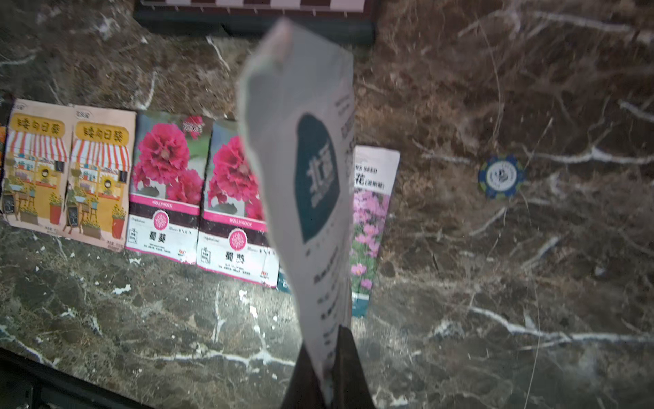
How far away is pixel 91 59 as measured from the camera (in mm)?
308

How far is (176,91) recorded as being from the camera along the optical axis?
0.288 m

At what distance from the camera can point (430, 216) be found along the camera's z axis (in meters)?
0.241

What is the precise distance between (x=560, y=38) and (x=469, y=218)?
0.179 m

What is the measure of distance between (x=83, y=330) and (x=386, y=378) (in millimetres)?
417

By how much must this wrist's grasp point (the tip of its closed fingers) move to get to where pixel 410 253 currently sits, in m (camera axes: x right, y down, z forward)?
(0.092, -0.008, 0.150)

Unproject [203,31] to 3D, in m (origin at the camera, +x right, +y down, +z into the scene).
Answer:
(-0.142, -0.197, 0.270)

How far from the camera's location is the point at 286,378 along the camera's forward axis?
0.274m

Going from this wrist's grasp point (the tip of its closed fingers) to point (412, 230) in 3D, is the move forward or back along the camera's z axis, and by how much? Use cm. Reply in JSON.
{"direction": "forward", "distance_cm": 14.9}

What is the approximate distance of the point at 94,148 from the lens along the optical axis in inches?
12.22

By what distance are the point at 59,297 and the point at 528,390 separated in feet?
1.966

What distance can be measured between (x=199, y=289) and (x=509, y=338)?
0.352 m

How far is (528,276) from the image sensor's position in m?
0.228

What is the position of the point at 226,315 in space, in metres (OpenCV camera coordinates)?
(-0.121, 0.122, 0.285)

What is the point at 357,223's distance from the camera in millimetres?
245

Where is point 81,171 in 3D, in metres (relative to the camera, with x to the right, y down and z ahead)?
(-0.334, -0.050, 0.315)

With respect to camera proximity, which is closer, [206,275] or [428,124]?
[428,124]

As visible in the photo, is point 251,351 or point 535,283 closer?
point 535,283

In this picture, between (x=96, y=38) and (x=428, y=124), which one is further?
(x=96, y=38)

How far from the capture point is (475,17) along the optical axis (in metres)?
0.229

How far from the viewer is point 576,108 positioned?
21.7cm

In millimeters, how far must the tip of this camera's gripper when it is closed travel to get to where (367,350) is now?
192

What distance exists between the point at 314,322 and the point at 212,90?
30.2 centimetres

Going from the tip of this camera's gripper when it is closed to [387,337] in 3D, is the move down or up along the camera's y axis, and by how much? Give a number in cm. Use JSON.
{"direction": "down", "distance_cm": 7.9}

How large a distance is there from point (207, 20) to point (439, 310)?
382mm
